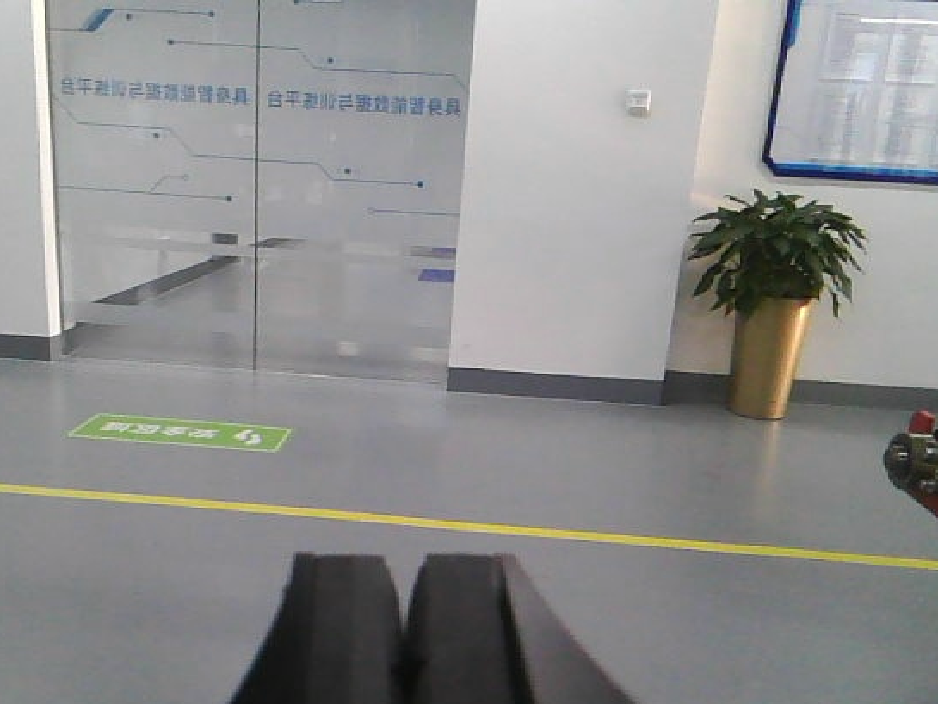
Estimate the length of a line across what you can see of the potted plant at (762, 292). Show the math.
True span ≈ 90.5 cm
Edge pixels: (729, 407), (792, 194)
Span in pixels = √((792 − 729)² + (407 − 194)²) = 222 px
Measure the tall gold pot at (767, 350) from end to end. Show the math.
True span ≈ 49.0 cm
Edge pixels: (757, 416), (776, 301)
Span in pixels = √((776 − 757)² + (416 − 301)²) = 117 px
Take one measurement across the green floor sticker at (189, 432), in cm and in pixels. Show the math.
True span ≈ 72.6 cm
Edge pixels: (84, 424), (285, 440)
Span in pixels = √((285 − 84)² + (440 − 424)²) = 202 px
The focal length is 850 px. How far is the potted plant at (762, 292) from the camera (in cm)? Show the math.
Distance from the camera = focal length × true span / span in pixels = 850 × 90.5 / 222 = 346.5 cm
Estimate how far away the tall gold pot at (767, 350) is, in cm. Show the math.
Distance from the camera = focal length × true span / span in pixels = 850 × 49.0 / 117 = 356.0 cm
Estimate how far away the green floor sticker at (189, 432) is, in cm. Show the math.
Distance from the camera = focal length × true span / span in pixels = 850 × 72.6 / 202 = 305.5 cm
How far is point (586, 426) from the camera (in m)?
3.305
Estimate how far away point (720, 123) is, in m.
3.604
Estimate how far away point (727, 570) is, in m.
2.192
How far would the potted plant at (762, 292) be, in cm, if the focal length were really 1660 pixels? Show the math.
Distance from the camera = focal length × true span / span in pixels = 1660 × 90.5 / 222 = 676.7 cm
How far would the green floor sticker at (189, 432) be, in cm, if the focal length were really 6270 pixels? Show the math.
Distance from the camera = focal length × true span / span in pixels = 6270 × 72.6 / 202 = 2253.5 cm
